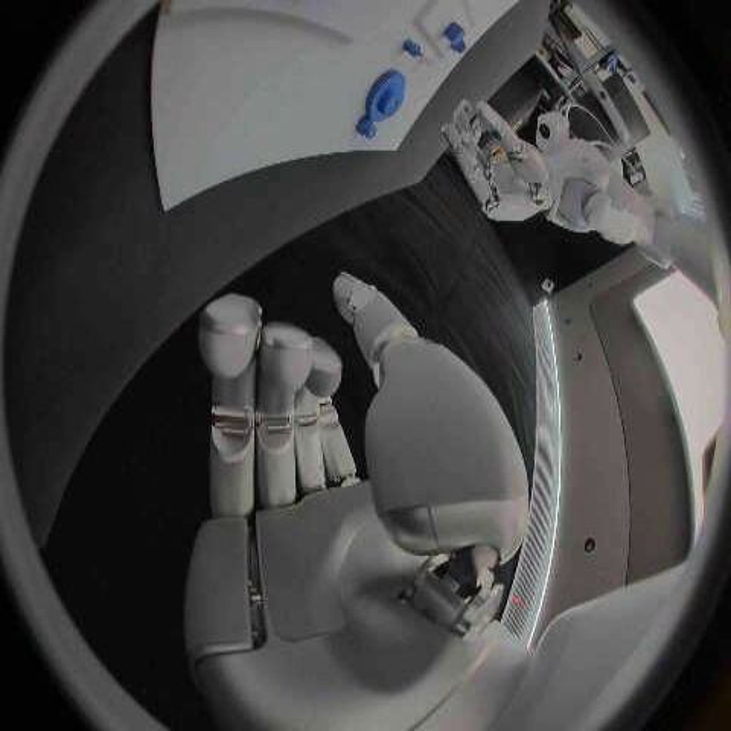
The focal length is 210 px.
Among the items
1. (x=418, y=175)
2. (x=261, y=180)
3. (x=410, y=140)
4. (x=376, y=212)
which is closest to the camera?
(x=261, y=180)

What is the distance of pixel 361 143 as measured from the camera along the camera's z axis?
0.223 meters

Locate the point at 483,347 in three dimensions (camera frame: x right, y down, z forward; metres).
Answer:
(0.872, -0.091, 1.293)

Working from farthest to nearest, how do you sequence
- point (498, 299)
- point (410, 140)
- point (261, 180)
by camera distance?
point (498, 299)
point (410, 140)
point (261, 180)

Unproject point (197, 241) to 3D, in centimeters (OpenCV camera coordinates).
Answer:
(-15.1, -9.1, 14.3)

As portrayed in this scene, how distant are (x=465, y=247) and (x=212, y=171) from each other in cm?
188.7

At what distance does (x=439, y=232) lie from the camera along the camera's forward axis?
1.370 meters

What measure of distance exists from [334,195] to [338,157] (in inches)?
3.20

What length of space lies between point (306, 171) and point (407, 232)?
3.726ft

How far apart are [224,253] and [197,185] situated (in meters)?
0.095

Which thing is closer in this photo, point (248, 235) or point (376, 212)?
point (248, 235)

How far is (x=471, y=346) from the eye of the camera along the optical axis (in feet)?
3.980

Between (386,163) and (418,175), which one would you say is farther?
(418,175)

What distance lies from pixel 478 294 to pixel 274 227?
1632 millimetres

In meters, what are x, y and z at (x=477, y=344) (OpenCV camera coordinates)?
(0.796, -0.104, 1.256)

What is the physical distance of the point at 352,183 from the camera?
0.310m

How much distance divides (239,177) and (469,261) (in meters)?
1.810

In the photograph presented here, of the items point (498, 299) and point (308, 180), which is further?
point (498, 299)

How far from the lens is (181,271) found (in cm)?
15.0

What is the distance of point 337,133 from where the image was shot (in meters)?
0.175

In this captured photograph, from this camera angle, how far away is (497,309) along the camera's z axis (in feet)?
5.144

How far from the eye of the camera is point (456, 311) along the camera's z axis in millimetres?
1216

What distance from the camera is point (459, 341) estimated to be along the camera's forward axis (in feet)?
3.794
